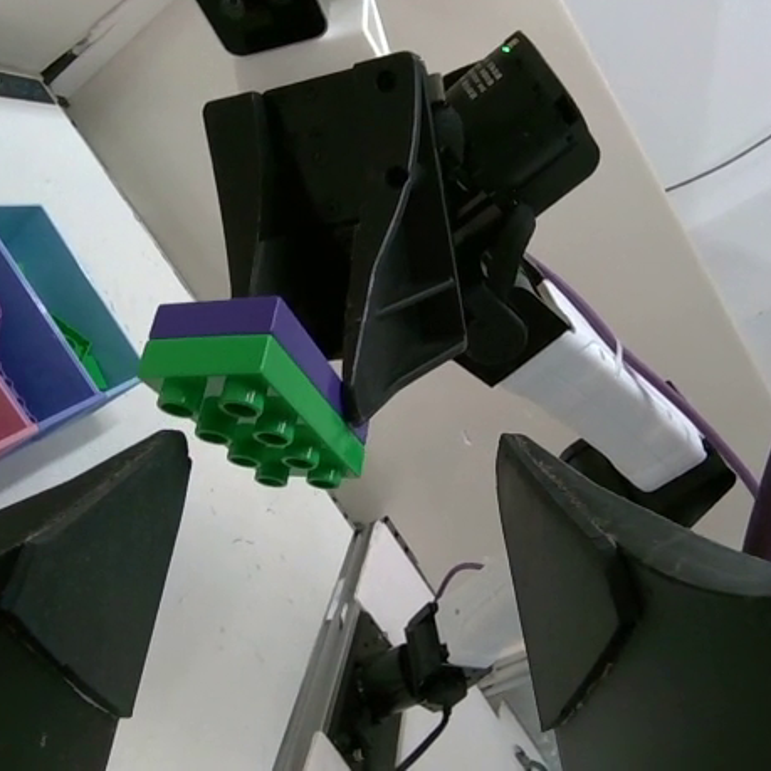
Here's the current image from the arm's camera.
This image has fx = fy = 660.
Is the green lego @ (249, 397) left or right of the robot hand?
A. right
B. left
B
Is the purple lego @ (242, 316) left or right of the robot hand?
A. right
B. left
B
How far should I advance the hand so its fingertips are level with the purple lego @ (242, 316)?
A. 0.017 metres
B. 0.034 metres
A
